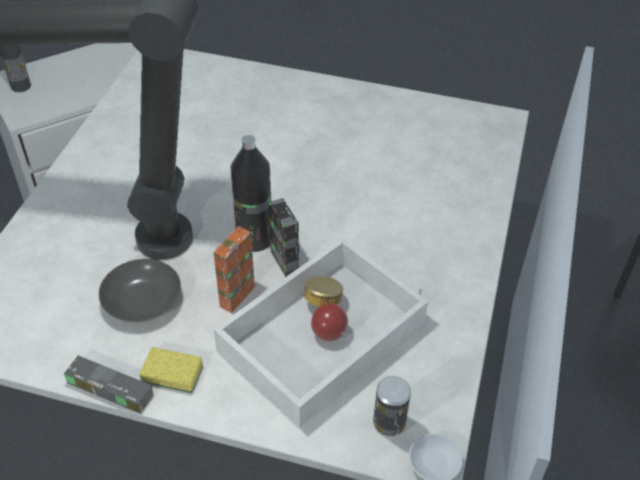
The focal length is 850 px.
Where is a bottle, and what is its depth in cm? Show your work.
Position in the image: (252, 192)
Opposite edges: (233, 195), (270, 192)
Size in pixels = sqrt((270 - 233)**2 + (195 - 192)**2) = 37 px
Actual size ~ 8.2 cm
Depth = focal length * actual size / size in pixels = 850 * 8.2 / 37 = 188.4 cm
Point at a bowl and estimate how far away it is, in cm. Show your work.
Position in the image: (139, 290)
Opposite edges: (99, 291), (180, 291)
Size in pixels = 180 - 99 = 81 px
Actual size ~ 17.9 cm
Depth = focal length * actual size / size in pixels = 850 * 17.9 / 81 = 187.8 cm
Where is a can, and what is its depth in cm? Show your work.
Position in the image: (323, 291)
Opposite edges: (304, 291), (342, 291)
Size in pixels = 342 - 304 = 38 px
Actual size ~ 8.3 cm
Depth = focal length * actual size / size in pixels = 850 * 8.3 / 38 = 185.7 cm
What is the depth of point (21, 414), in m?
2.645
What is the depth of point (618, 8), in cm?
428.9
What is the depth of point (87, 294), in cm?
191.0
